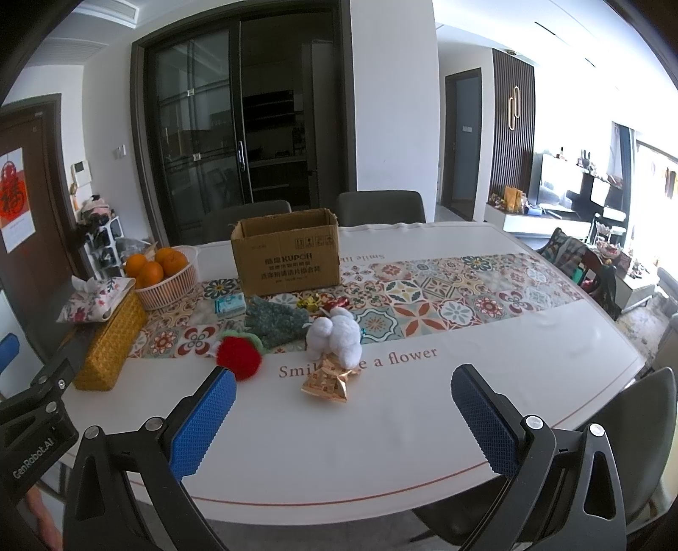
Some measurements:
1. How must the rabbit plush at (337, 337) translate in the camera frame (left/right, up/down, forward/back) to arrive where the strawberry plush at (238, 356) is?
15.5 centimetres to the left, 3.0 centimetres down, 2.7 centimetres back
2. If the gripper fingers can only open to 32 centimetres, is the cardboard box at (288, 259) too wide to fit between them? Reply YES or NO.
NO
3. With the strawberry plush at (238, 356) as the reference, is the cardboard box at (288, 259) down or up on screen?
up
